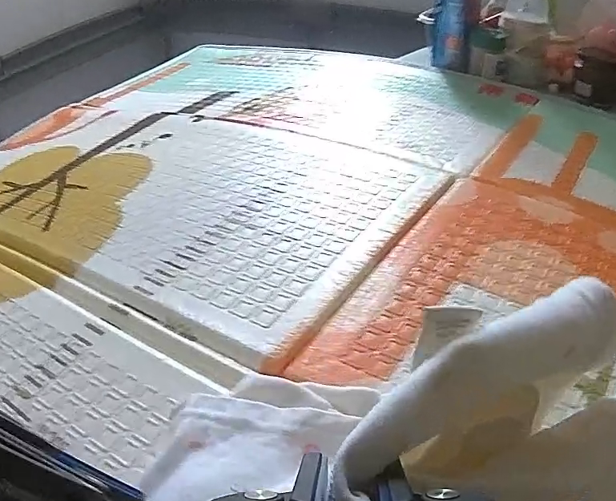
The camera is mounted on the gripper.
The point at (115, 319): more than 21 cm from the lens or not? Reply YES or NO.

YES

What is the depth value of the point at (182, 369)?

34.6 cm

What depth would a depth sensor at the camera report for the point at (392, 238)?

44.5 cm

